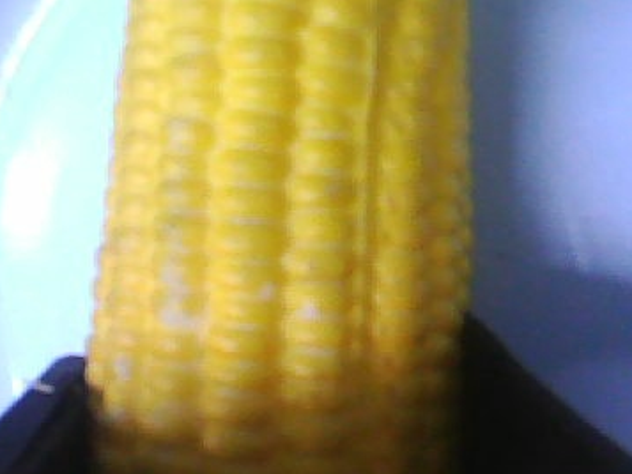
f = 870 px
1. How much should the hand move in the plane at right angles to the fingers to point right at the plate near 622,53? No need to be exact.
5cm to the right, 4cm up
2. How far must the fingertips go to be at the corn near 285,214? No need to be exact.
4cm
